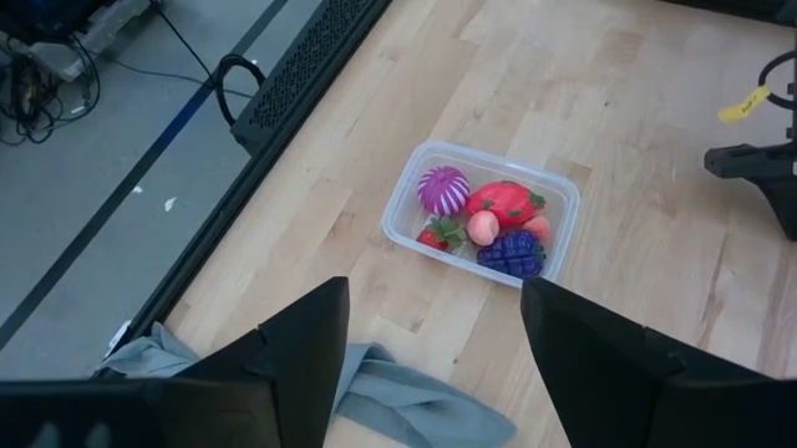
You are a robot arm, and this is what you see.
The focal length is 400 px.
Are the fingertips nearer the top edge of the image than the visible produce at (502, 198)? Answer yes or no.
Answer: no
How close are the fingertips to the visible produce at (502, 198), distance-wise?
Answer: 11.9 inches
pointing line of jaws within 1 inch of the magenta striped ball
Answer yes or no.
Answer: no
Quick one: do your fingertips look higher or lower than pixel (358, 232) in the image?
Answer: lower
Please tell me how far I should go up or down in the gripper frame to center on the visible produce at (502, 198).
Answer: 2.1 inches down
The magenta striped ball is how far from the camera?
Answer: 16.3 inches
